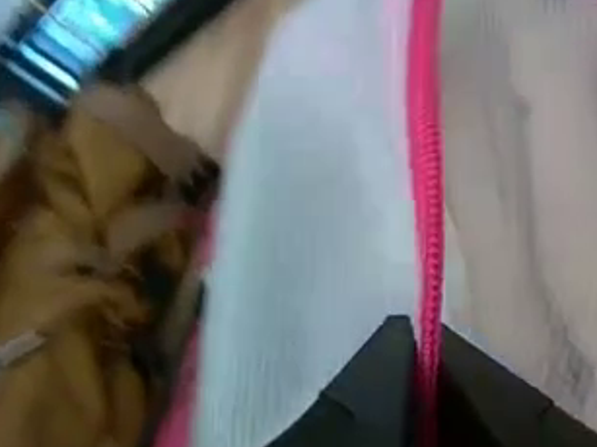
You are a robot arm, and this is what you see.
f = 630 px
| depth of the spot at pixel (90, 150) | 360 mm |
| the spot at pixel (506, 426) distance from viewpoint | 65 mm |
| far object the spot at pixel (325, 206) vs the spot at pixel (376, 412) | The spot at pixel (325, 206) |
